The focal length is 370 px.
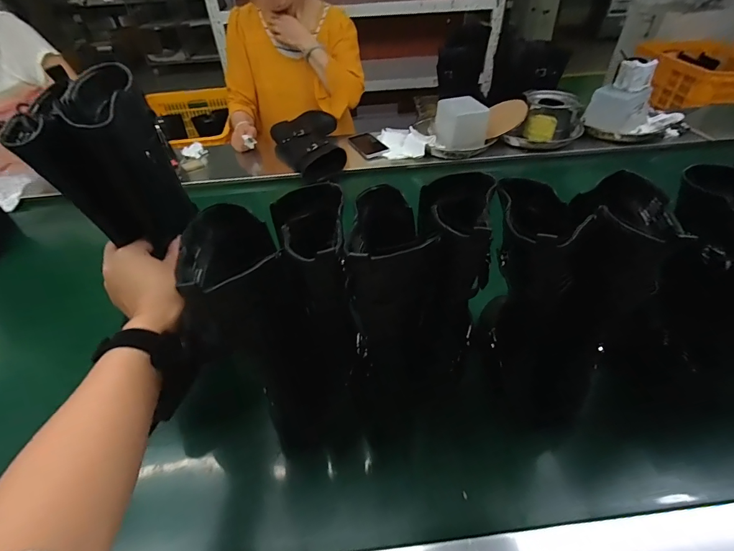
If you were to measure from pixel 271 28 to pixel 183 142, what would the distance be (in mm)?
435

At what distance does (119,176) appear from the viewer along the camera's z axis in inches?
13.86

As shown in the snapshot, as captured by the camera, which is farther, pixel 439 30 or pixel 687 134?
pixel 439 30

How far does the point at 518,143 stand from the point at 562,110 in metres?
0.131

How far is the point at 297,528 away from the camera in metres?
0.623

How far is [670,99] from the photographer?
66.11 inches

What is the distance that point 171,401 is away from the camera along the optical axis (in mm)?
378

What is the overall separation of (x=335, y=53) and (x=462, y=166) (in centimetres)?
52.4

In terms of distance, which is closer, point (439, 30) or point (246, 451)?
point (246, 451)

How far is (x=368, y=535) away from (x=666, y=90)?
2.172 metres

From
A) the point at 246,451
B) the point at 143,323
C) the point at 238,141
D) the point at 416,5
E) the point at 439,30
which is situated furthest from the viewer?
the point at 416,5

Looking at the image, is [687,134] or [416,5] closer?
[687,134]

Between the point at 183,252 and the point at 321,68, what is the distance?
3.329ft

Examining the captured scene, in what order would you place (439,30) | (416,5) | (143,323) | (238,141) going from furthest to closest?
(416,5), (439,30), (238,141), (143,323)

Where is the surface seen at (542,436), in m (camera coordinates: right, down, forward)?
(0.270, 0.247, 0.572)

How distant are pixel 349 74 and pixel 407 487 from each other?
114.2cm

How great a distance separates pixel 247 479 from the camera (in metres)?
0.607

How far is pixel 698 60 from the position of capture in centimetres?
191.1

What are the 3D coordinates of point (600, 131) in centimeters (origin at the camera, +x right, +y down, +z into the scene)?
(65.8, -40.7, 104.7)

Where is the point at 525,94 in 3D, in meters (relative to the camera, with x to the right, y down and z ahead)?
(0.447, -0.510, 1.046)

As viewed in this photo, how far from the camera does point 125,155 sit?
1.129 ft

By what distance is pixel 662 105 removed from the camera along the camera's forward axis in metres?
1.759

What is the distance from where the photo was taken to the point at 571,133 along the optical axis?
3.438 ft
